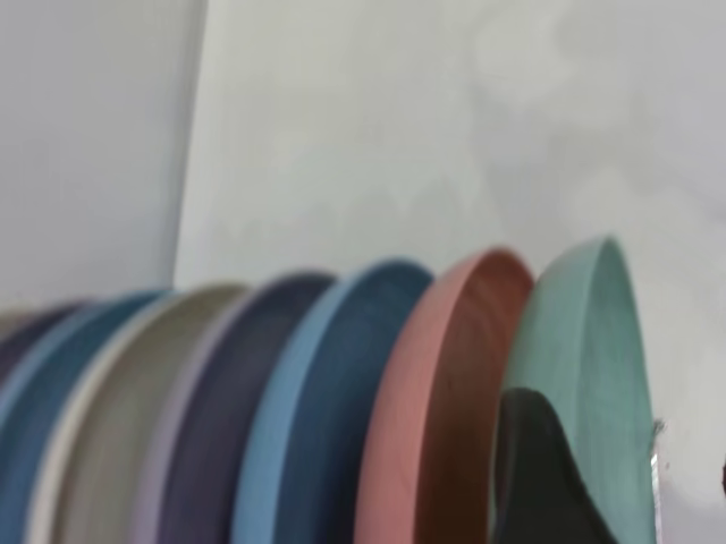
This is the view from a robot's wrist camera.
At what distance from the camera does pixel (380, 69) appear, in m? 0.445 m
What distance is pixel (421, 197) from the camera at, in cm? 41.1 cm
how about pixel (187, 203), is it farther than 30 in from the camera no
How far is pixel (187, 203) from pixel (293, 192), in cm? 8.2 cm
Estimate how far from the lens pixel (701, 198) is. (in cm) 35.0 cm
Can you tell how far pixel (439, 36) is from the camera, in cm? 43.2 cm
